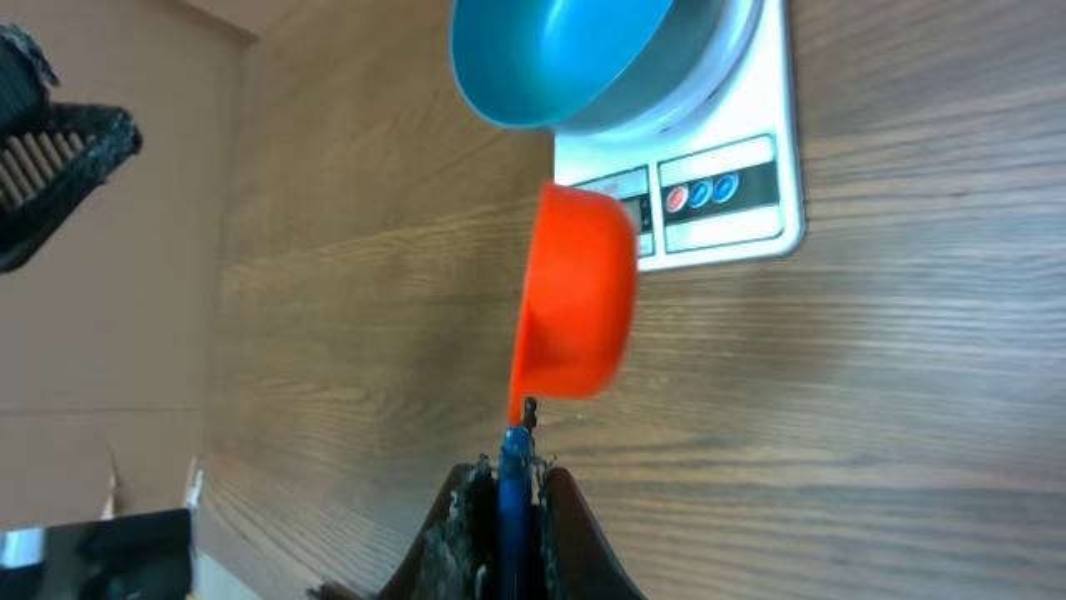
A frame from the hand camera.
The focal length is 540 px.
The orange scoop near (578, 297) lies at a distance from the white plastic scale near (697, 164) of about 20.4 centimeters.
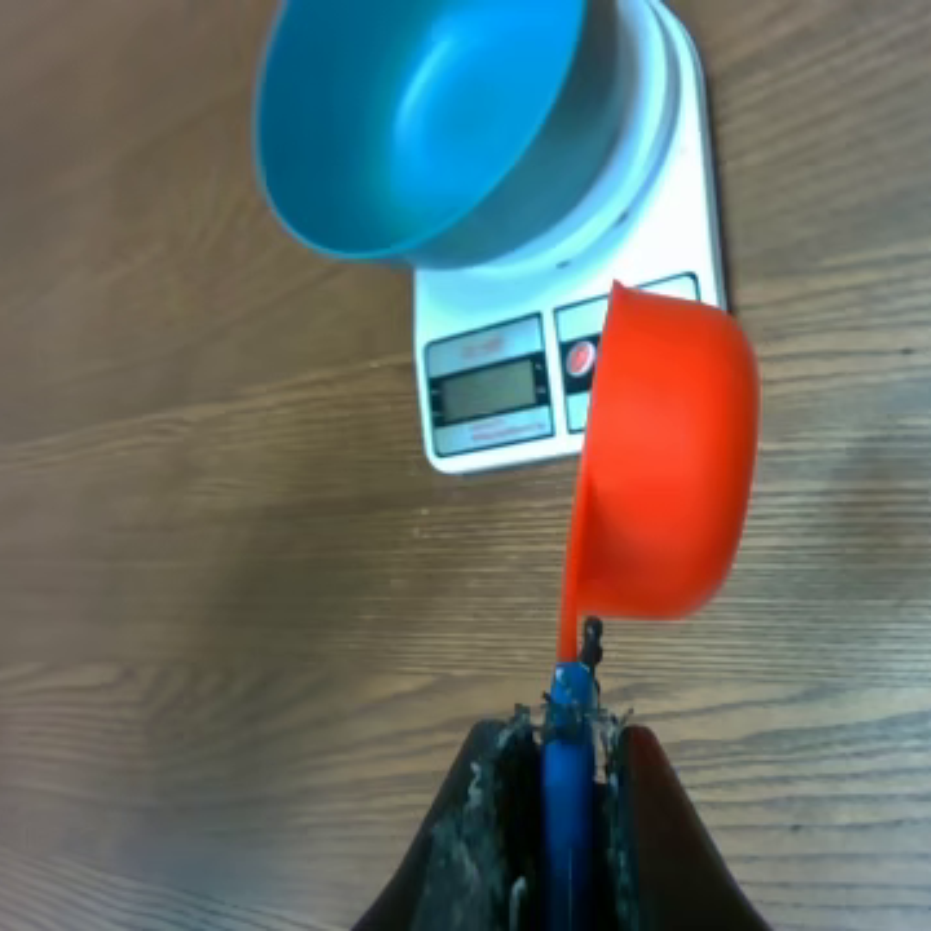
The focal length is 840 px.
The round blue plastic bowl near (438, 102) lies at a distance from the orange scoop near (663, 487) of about 32.3 centimeters.
